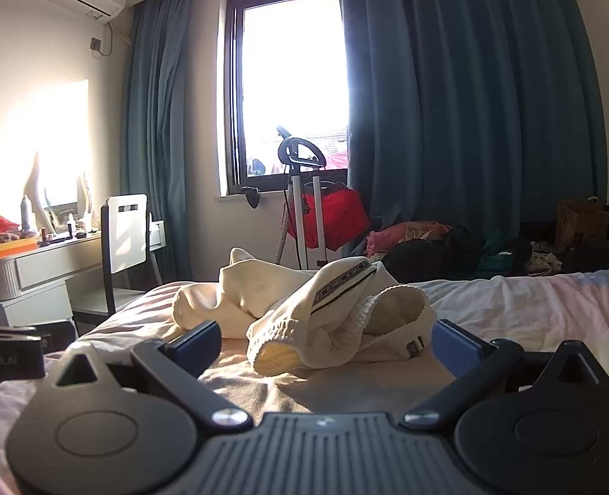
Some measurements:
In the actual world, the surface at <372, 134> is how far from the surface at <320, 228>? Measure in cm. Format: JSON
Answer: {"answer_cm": 61.7}
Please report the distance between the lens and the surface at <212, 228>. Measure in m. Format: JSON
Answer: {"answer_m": 2.055}
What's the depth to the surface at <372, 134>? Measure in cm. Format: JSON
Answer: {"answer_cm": 162.8}
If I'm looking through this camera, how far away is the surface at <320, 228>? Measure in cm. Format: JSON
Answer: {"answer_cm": 142.2}
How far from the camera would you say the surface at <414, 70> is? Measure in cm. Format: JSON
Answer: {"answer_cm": 156.6}
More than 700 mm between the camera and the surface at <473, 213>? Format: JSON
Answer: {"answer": true}
